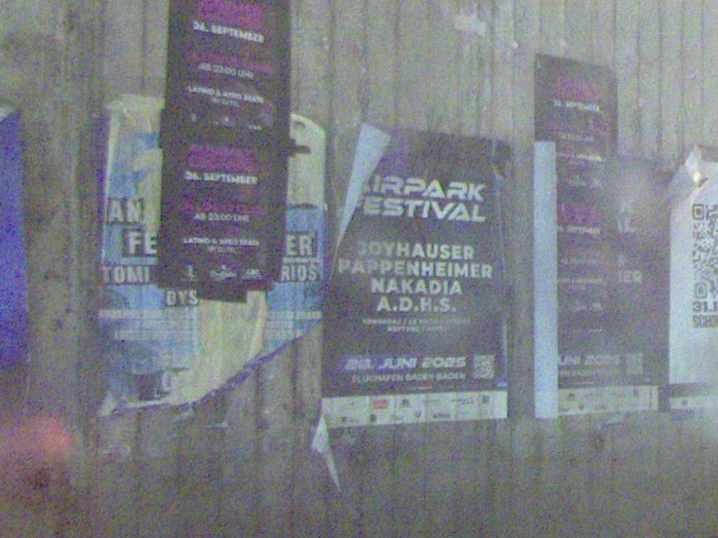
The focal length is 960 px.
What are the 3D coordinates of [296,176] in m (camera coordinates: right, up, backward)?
(-0.16, 0.25, -2.78)

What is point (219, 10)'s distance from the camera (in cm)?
266

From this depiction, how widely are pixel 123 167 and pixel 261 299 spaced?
1.56 ft

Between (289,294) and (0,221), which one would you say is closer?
(0,221)

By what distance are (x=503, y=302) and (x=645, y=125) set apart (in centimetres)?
82

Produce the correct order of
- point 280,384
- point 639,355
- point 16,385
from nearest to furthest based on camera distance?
point 16,385
point 280,384
point 639,355

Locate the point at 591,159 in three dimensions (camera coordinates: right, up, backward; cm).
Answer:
(77, 35, -312)

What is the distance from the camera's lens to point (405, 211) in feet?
9.42

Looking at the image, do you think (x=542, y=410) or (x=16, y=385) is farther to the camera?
(x=542, y=410)

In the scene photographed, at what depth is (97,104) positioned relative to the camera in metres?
2.55

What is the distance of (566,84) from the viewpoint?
3.10m

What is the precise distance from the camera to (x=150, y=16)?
261cm

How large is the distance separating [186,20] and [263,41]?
0.21m

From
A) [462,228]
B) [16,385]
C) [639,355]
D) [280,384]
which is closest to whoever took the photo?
[16,385]

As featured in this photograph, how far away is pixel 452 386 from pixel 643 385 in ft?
2.44

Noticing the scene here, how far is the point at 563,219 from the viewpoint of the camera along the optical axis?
3070 mm

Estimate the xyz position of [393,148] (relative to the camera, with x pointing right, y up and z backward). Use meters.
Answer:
(0.11, 0.34, -2.90)

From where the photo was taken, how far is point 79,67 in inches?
101

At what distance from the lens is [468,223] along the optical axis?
294 centimetres

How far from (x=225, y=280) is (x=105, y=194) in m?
0.35

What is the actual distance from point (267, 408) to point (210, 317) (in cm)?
28

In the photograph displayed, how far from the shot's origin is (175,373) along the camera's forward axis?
8.57 feet
